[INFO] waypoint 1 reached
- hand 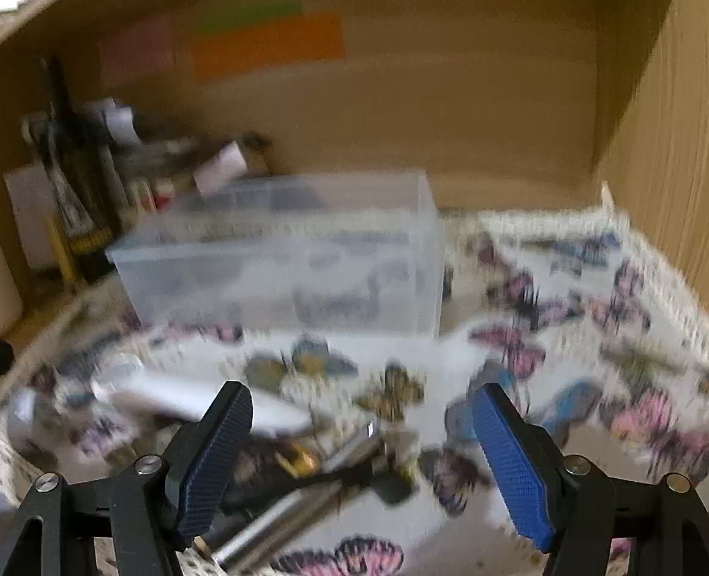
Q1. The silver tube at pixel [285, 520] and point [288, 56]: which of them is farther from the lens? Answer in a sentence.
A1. That would be point [288, 56].

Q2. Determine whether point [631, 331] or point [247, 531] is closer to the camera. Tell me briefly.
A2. Going with point [247, 531].

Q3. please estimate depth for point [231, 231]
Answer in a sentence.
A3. The depth is 421 millimeters.

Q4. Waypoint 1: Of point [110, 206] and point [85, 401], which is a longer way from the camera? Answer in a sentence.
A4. Point [110, 206] sits farther back.

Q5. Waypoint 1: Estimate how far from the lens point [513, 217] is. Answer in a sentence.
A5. That's 398 millimeters.

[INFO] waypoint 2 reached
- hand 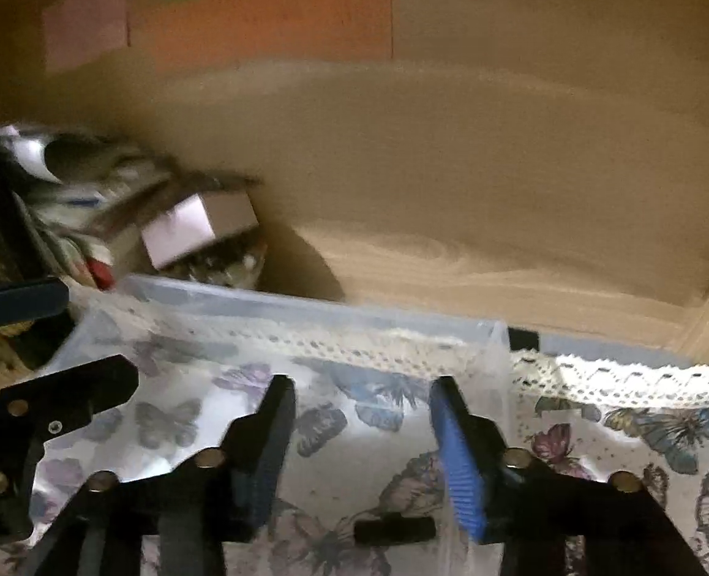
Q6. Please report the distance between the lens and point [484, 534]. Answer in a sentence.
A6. The camera is 64 millimeters from point [484, 534].

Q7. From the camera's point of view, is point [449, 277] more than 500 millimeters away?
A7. Nope

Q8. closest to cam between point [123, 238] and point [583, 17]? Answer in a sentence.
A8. Point [583, 17] is closer to the camera.

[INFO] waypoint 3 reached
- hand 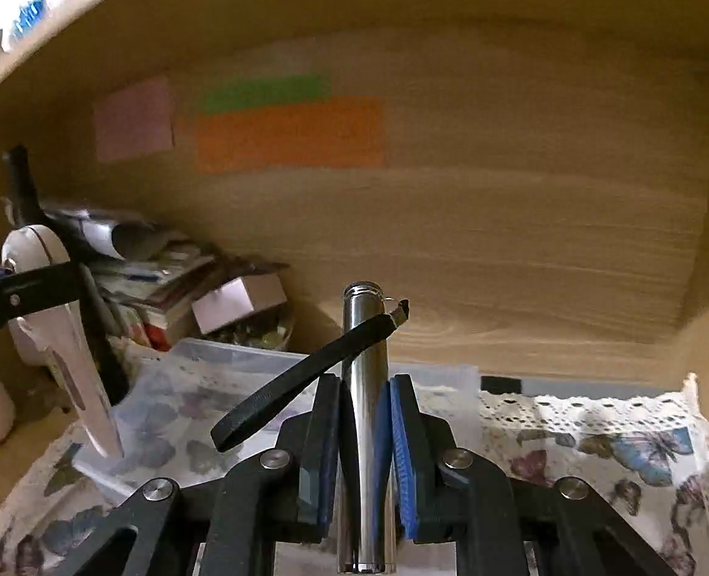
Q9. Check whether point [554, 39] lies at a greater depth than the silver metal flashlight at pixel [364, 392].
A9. Yep

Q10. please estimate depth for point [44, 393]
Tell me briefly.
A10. Somewhere near 356 millimeters.

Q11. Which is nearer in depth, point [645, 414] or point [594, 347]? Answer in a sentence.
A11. Point [645, 414] is the nearer one.

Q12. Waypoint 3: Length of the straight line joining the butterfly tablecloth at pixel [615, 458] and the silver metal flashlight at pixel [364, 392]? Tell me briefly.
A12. Around 276 millimeters, point to point.

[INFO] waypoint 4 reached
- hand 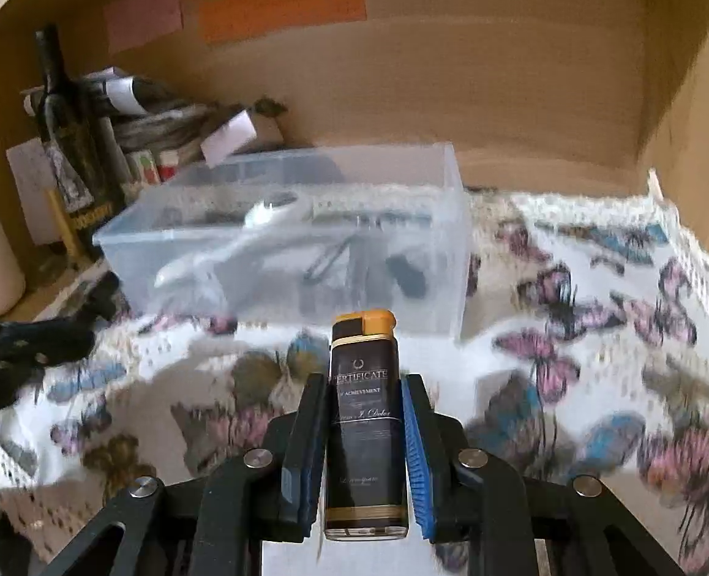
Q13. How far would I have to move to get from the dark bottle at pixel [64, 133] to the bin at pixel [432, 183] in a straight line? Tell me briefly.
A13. Just about 386 millimeters.

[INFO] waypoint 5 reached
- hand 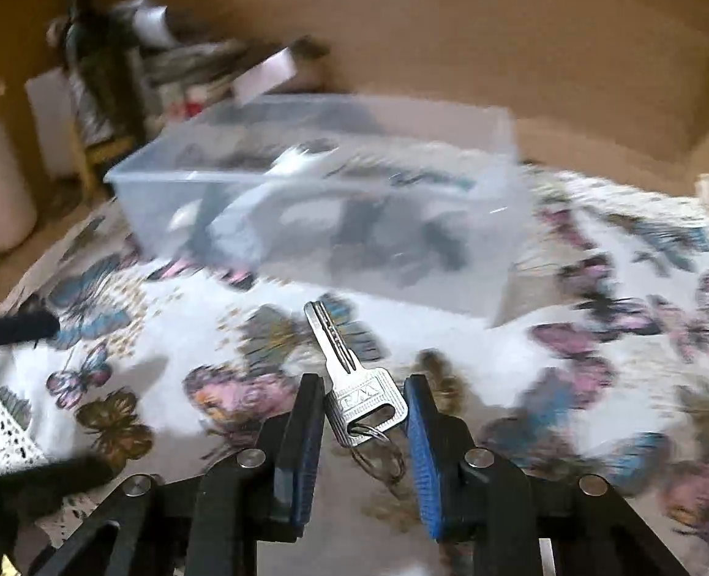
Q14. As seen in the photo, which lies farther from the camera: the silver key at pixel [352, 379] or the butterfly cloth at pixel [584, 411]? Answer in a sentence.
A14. The butterfly cloth is deeper.

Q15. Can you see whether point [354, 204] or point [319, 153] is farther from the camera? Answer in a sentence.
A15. Point [319, 153] is further.

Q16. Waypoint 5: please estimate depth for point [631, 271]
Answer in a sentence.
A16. The depth is 223 millimeters.

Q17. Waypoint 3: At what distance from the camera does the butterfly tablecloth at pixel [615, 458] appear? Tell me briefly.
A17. 239 millimeters, roughly.

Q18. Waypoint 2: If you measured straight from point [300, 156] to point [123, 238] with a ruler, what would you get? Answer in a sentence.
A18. My estimate is 160 millimeters.

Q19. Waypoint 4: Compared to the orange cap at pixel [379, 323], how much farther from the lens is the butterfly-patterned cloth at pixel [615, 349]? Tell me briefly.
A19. by 61 millimeters

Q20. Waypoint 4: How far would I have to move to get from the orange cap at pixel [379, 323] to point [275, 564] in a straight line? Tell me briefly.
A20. About 111 millimeters.

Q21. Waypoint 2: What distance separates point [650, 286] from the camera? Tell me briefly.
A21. Approximately 263 millimeters.

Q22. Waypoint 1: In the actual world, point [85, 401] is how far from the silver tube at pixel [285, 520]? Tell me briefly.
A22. Straight line: 190 millimeters.

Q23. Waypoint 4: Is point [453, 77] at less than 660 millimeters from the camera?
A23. Yep

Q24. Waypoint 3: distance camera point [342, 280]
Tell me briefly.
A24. Approximately 389 millimeters.

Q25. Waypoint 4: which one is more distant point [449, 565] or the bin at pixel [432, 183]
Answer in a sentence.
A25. The bin at pixel [432, 183], it's more distant.

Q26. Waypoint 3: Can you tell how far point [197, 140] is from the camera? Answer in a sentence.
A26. Point [197, 140] sits about 361 millimeters away.

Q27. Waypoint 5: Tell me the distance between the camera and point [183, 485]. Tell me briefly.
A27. Depth: 70 millimeters.

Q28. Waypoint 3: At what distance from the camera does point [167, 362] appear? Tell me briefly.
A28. Estimated at 296 millimeters.

